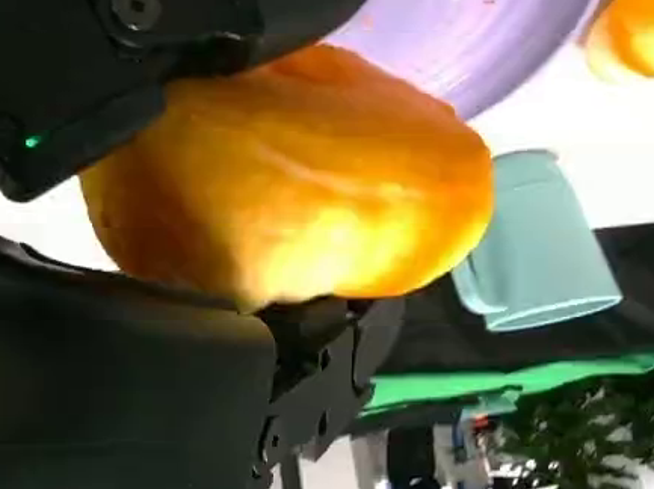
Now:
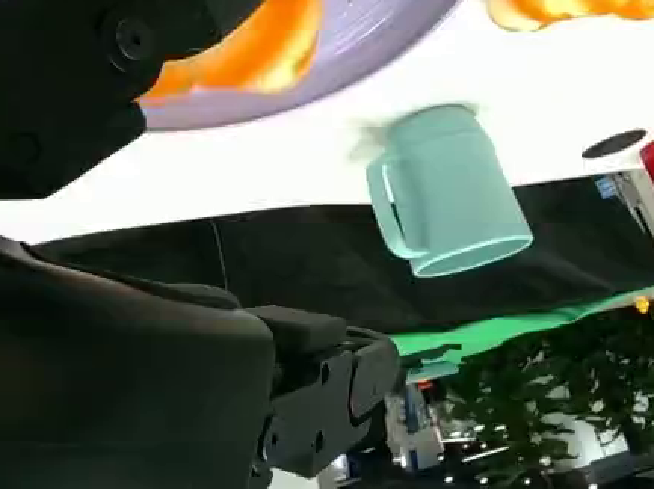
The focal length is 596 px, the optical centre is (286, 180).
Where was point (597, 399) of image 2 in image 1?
out of view
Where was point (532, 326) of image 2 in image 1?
[600, 370]
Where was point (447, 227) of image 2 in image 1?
[528, 283]
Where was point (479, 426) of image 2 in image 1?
[531, 462]
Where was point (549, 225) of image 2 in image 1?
[626, 269]
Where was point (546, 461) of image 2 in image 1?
out of view
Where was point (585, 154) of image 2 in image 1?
out of view
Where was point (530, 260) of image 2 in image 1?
hidden
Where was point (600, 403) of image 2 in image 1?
out of view
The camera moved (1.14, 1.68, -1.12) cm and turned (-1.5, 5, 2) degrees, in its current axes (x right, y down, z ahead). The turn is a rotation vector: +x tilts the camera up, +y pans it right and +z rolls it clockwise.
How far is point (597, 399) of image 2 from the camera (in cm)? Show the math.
Same point in image 1: out of view, so can't triangulate
Depth by eye ≈ 393.2 cm
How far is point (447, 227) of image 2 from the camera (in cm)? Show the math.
Same point in image 1: (528, 283)
Lens distortion: small
Corrected for the turn = (528, 283) rotated by (1.5, -5, -2) degrees = (472, 257)
Parallax in y = 257 - 227 = 30 px
Pixels from centre = 257 - 180 = 77 px
Depth = (focal length · move down - pixels from centre · move ahead) / parallax = (596 · 1.68 - 77 · (-1.12)) / 30 = (1001.28 - (-86.24)) / 30 = 1087.52 / 30 = 36.3 cm
